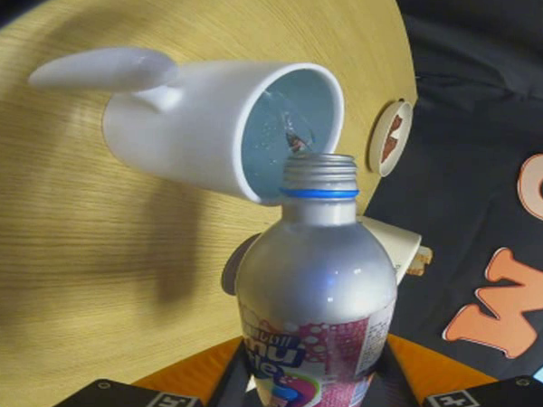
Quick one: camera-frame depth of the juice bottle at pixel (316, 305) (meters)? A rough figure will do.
about 0.09m
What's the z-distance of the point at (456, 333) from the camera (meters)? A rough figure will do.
about 0.54m
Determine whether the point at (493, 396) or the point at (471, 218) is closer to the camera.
the point at (493, 396)
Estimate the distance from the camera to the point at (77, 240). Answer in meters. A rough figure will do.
about 0.13m
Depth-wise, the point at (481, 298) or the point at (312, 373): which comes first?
the point at (312, 373)
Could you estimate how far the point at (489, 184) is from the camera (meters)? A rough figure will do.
about 0.57m
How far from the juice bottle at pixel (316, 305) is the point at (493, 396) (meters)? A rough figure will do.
about 0.07m
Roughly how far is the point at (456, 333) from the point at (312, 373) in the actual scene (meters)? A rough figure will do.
about 0.68m
